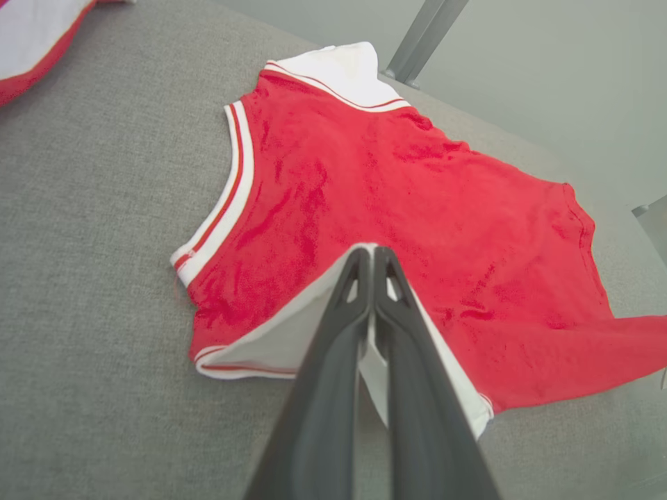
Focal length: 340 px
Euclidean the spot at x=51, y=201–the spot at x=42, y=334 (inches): 2.9
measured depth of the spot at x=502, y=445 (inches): 9.7
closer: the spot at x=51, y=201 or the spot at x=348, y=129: spot at x=51, y=201
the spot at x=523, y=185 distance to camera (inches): 15.6
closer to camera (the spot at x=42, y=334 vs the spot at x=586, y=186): spot at x=42, y=334
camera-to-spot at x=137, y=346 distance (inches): 7.2
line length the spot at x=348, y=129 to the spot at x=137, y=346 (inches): 9.4
